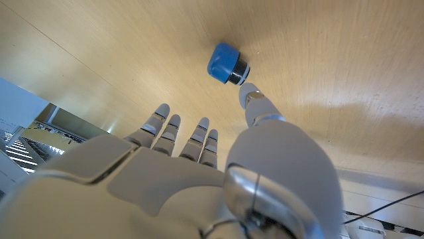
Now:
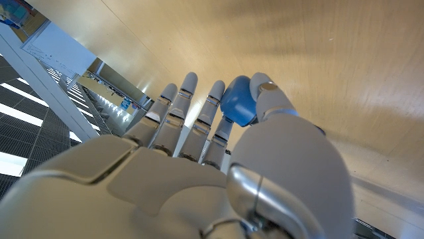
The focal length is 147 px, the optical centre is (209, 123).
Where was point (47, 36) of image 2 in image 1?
out of view
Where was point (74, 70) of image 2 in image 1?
[16, 123]
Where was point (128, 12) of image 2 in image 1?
[87, 51]
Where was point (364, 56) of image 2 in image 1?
[286, 62]
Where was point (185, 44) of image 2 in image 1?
[149, 74]
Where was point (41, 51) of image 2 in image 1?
out of view
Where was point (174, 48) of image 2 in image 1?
[138, 79]
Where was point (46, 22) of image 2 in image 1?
out of view
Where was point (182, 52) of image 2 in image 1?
[147, 81]
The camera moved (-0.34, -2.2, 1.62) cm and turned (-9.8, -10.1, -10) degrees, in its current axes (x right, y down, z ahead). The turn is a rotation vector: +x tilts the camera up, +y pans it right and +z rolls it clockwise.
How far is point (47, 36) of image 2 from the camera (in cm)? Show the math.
In image 1: out of view, so can't triangulate
Depth by eye ≈ 327.7 cm
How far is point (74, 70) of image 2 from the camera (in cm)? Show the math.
In image 1: (16, 123)
Lens distortion: small, but non-square pixels can throw off triangulation
Depth by eye ≈ 369.0 cm
